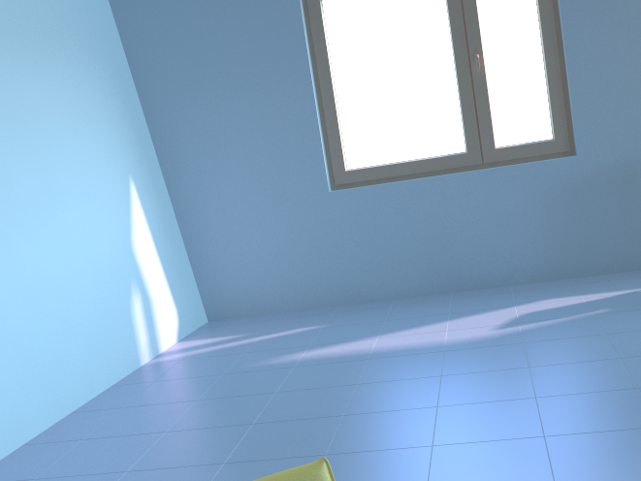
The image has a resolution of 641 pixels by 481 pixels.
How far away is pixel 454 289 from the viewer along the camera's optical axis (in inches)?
206

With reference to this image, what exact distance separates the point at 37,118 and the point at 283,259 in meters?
1.85

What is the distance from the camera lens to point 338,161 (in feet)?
17.4

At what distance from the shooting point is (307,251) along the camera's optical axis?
5.35 m

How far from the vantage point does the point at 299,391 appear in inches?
143

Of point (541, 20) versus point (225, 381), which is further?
point (541, 20)

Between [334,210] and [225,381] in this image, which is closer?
[225,381]

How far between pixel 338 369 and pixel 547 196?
1.92m

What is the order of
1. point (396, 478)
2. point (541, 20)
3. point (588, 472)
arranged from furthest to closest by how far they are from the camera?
point (541, 20), point (396, 478), point (588, 472)

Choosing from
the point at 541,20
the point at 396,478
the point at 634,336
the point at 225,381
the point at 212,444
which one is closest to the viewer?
the point at 396,478

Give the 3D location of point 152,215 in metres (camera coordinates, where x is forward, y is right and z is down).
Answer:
(5.11, -1.00, -0.15)

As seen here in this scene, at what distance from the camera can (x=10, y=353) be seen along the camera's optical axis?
11.4 ft

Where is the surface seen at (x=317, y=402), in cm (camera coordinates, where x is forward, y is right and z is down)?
(342, -1, 65)

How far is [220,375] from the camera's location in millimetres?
4094

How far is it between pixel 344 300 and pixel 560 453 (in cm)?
286

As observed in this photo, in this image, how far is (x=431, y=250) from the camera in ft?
17.1

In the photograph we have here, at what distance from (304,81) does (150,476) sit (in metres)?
2.94

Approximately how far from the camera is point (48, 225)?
154 inches

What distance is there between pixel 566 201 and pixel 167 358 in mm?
2461

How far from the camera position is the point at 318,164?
5.26 m

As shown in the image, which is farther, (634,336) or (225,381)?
(225,381)

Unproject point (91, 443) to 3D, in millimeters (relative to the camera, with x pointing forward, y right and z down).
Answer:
(3352, -894, 794)

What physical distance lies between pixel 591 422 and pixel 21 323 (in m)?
2.27
